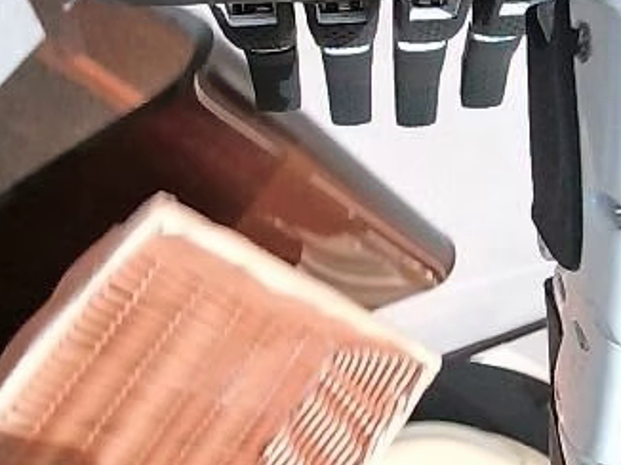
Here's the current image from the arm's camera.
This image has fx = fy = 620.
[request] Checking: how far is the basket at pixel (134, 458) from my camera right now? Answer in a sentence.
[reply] The z-distance from the camera to the basket at pixel (134, 458) is 39.1 centimeters.
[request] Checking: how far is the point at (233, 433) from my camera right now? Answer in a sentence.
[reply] The z-distance from the camera to the point at (233, 433) is 43.6 centimeters.
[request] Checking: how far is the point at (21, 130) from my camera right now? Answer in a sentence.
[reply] The z-distance from the camera to the point at (21, 130) is 62.9 centimeters.
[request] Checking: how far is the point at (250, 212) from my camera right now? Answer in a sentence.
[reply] The z-distance from the camera to the point at (250, 212) is 39.3 centimeters.
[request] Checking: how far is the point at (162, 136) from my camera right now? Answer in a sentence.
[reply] The z-distance from the camera to the point at (162, 136) is 33.9 centimeters.
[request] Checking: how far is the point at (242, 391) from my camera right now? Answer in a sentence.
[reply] The z-distance from the camera to the point at (242, 391) is 42.9 centimeters.
